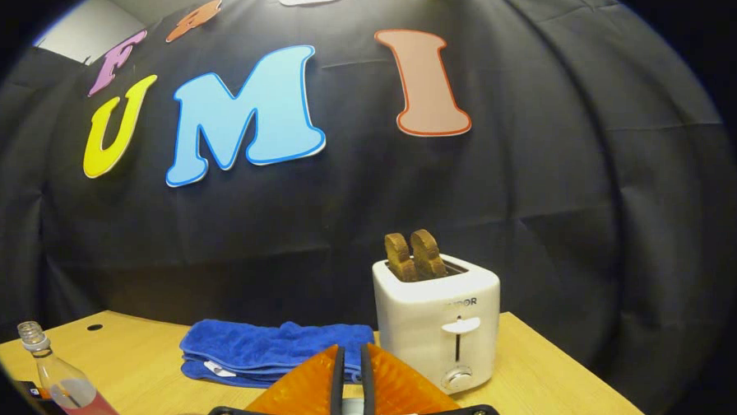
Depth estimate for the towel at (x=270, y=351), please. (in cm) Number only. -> 32.9
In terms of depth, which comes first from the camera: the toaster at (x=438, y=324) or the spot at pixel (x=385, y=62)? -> toaster at (x=438, y=324)
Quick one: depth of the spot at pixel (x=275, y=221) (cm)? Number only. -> 45.2
